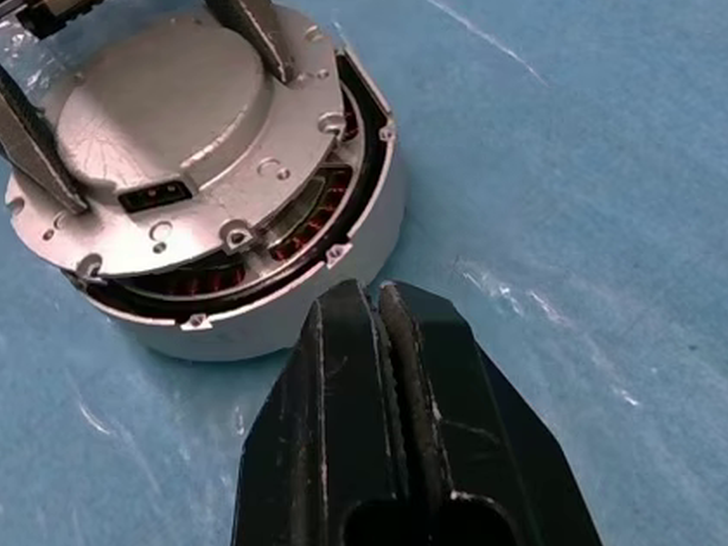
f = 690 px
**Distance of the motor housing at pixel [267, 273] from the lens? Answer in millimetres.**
That's 153mm.

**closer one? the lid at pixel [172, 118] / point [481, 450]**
Point [481, 450] is in front.

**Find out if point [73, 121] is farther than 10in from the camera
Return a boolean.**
False

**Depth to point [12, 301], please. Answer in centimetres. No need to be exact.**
20cm, roughly.

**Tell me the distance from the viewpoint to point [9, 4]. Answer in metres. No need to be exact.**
Roughly 0.17m from the viewpoint.

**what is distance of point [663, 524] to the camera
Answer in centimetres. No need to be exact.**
Roughly 14cm.

